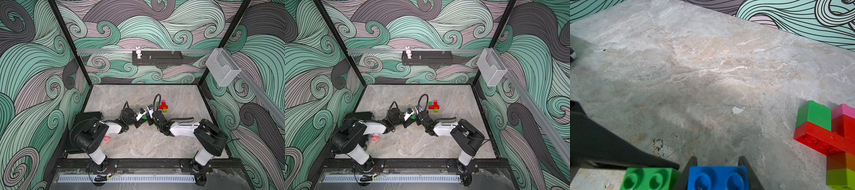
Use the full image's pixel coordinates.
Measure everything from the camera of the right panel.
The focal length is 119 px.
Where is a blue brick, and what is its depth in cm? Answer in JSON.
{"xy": [718, 185], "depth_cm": 5.8}
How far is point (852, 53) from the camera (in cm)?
32.6
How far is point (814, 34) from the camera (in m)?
0.36
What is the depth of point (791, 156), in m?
0.17
